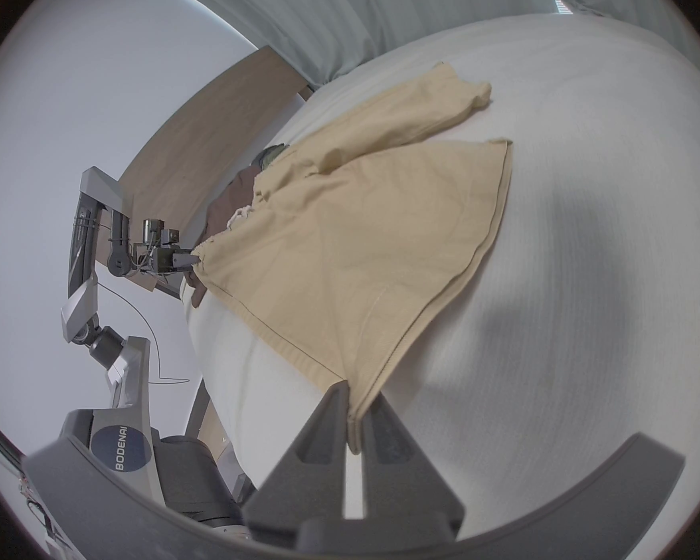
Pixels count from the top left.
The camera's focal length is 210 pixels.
Find the depth of the point at (x=410, y=220). about 145 mm
Find the depth of the point at (x=220, y=264). about 304 mm
Find the depth of the point at (x=255, y=256). about 261 mm
Find the depth of the point at (x=251, y=376). about 201 mm
